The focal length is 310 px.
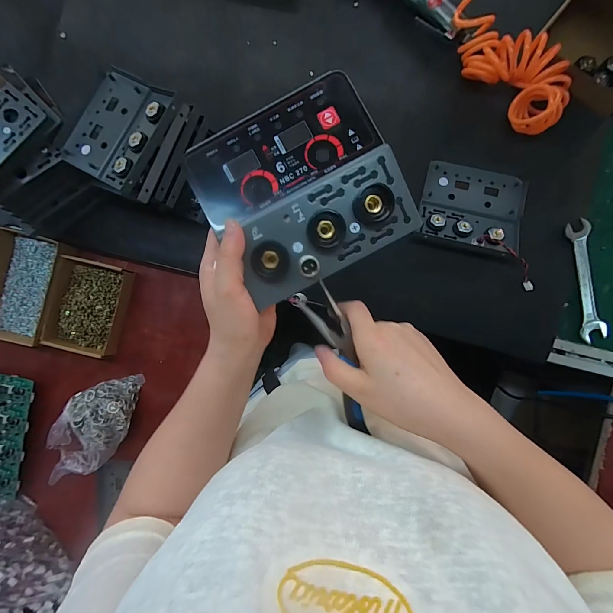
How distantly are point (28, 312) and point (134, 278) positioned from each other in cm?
23.0

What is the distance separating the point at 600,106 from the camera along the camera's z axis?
0.486 metres

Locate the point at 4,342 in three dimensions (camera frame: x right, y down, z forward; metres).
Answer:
(-0.622, 0.075, 0.630)

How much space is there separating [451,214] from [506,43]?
25.4 cm

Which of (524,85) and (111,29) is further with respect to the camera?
(111,29)

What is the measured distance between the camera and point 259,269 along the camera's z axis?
24.4 cm

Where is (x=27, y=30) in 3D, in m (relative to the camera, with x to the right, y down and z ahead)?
(-0.526, -0.520, 0.577)

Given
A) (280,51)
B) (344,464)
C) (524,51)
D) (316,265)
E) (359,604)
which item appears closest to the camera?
(359,604)

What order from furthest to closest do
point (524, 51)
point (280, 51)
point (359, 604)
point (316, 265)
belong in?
point (280, 51)
point (524, 51)
point (316, 265)
point (359, 604)

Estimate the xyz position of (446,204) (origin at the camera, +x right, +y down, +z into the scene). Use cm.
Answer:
(23.3, -17.0, 51.1)

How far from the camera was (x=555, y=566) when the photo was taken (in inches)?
6.98

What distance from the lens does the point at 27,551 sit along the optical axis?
560mm

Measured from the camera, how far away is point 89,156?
46.1 cm

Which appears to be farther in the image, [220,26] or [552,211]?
[220,26]

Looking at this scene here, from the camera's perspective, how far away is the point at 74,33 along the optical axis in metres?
0.581

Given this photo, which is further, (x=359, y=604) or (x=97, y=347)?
(x=97, y=347)

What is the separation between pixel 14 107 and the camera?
432mm

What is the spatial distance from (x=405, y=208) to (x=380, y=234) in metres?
0.029

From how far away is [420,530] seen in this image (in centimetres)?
17.4

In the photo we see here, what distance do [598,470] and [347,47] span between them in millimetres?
849

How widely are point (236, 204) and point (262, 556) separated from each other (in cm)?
23.6

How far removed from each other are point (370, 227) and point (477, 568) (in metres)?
0.224

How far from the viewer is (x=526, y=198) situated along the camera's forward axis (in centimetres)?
49.4
